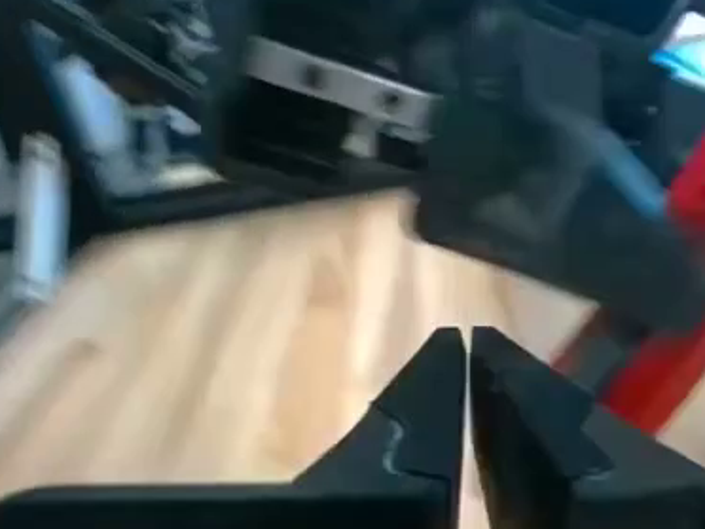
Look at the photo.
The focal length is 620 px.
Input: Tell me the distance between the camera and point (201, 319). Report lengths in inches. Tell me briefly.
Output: 18.1 inches.
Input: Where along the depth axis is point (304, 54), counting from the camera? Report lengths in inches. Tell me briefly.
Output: Approximately 5.9 inches.
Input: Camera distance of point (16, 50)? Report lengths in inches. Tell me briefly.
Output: Roughly 21.7 inches.
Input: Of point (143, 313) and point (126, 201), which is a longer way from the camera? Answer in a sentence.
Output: Point (126, 201) sits farther back.
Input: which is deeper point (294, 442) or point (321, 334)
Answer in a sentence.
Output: Point (321, 334) is the more distant one.
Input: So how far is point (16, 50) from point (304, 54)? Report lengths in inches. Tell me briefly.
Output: Approximately 19.8 inches.
